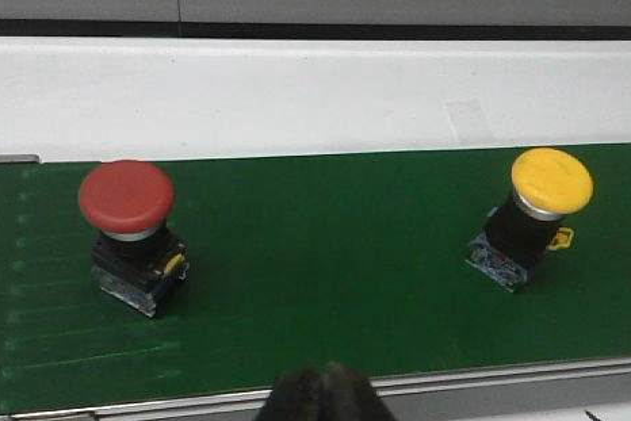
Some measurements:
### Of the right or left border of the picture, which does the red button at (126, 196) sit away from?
Right.

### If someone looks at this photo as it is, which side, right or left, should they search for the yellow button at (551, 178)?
Right.

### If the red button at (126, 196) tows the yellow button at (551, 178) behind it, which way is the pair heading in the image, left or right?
Left.

